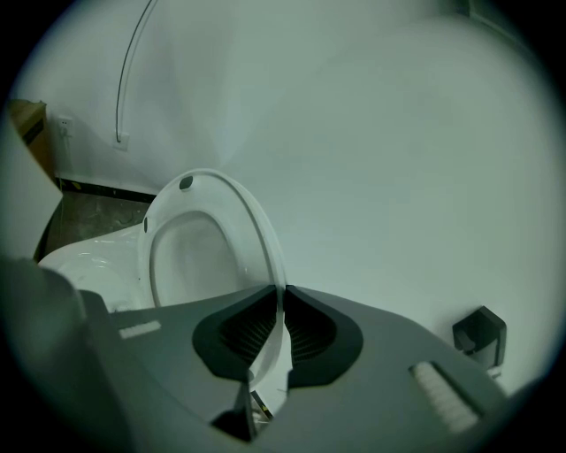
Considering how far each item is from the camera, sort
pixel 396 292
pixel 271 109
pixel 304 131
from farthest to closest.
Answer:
pixel 271 109, pixel 304 131, pixel 396 292

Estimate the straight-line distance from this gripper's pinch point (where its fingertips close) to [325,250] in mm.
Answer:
188

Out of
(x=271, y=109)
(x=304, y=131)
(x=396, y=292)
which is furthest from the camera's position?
(x=271, y=109)

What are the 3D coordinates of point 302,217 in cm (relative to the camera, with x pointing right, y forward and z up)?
(4.2, 29.5, 1.4)

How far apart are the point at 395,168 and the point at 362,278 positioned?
0.259m

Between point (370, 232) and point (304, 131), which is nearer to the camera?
point (370, 232)

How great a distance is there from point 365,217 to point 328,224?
0.080 metres

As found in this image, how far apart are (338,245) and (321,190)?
12.6 cm

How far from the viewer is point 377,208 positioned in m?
0.246

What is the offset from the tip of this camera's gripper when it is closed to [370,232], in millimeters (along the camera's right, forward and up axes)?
(185, 137, 35)

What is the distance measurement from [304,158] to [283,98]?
31.0 cm

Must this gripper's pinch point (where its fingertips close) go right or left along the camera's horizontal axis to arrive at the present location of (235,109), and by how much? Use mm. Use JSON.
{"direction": "left", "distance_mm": 181}

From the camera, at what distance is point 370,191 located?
10.03 inches

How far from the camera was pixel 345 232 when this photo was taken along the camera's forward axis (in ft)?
0.855

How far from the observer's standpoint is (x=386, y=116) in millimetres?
265

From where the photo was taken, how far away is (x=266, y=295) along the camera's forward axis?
3.81 inches

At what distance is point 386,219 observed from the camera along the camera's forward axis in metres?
0.236

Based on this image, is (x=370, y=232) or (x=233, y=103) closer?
(x=370, y=232)

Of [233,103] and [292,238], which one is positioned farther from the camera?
[233,103]

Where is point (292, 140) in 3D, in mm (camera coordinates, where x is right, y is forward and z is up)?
(25, 337, 232)

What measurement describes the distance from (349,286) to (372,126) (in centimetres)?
41.0

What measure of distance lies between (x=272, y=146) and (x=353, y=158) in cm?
22.1

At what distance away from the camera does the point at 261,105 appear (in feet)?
1.345

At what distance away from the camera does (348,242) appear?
255mm

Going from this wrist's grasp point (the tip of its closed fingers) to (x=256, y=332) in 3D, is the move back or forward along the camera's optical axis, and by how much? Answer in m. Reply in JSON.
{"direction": "back", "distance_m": 0.020}

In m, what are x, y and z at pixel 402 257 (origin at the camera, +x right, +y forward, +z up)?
(0.241, 0.212, -0.067)

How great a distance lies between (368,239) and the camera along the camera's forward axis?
0.796 feet
